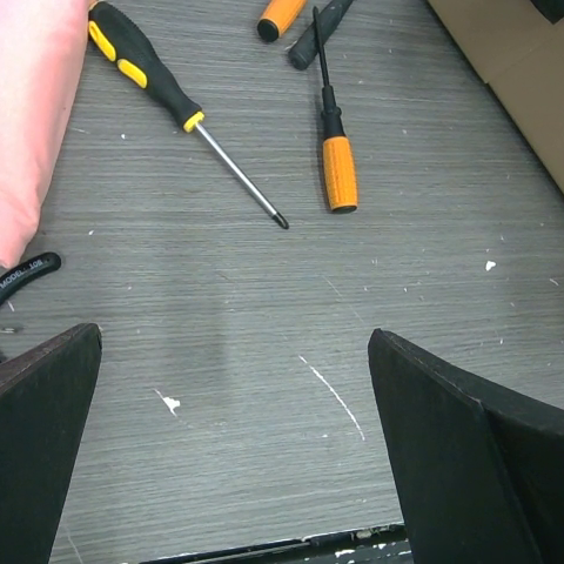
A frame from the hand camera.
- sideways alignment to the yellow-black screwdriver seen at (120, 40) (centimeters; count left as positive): +7.7
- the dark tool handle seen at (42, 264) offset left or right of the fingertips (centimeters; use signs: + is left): +12.2
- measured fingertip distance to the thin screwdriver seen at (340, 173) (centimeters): 22.2
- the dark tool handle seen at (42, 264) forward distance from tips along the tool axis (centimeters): 11.0
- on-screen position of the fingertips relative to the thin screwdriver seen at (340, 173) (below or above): below
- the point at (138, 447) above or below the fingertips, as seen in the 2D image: below
